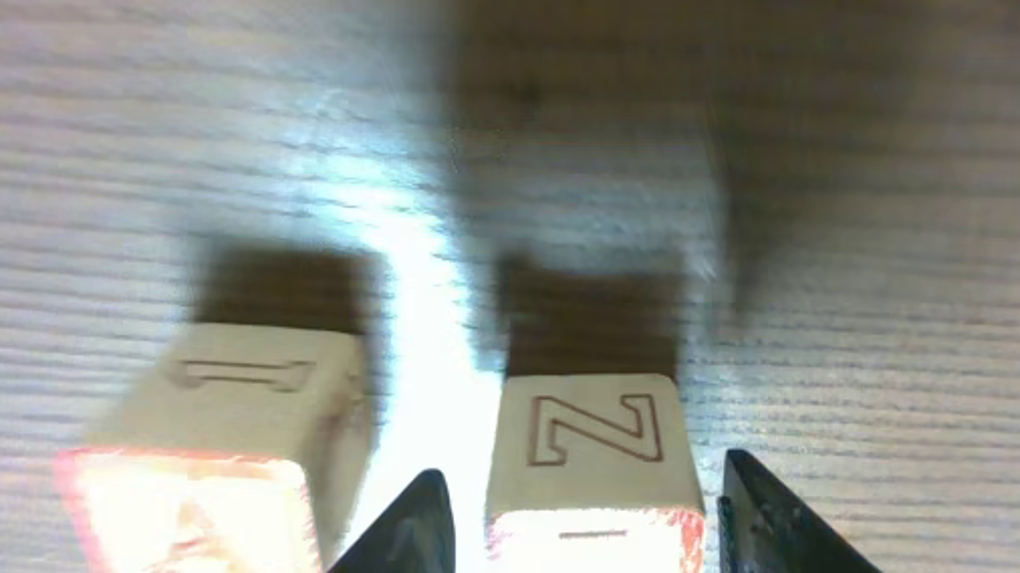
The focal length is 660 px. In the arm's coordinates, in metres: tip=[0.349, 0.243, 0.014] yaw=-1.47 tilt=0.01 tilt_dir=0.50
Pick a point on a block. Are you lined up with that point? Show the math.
Block: at (595, 503)
Spot straight below the gripper: (566, 515)
Error right in the image ≈ 0.004 m
Error up in the image ≈ 0.008 m
Image right, in the arm's axes = (cos(yaw), sin(yaw)) = (cos(-1.47), sin(-1.47)) = (0.101, -0.995)
Image up, in the arm's axes = (-sin(yaw), cos(yaw)) = (0.995, 0.101)
Move = error right × image right + error up × image up = 0.004 × (0.101, -0.995) + 0.008 × (0.995, 0.101) = (0.008, -0.003) m
New position = tip + move = (0.349, 0.243) + (0.008, -0.003) = (0.357, 0.240) m
Length of the move = √(0.008² + (-0.003)²) = 0.009 m
Lined up (within 0.02 m)? 0.009 < 0.02, so yes
